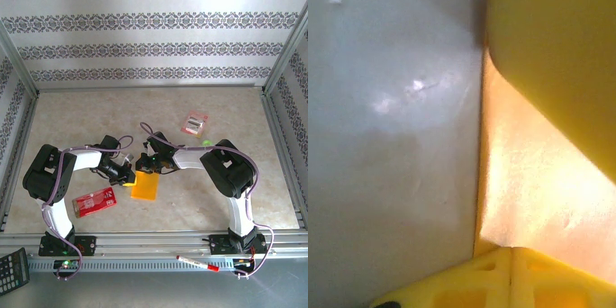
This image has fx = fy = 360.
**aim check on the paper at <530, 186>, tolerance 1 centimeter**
no

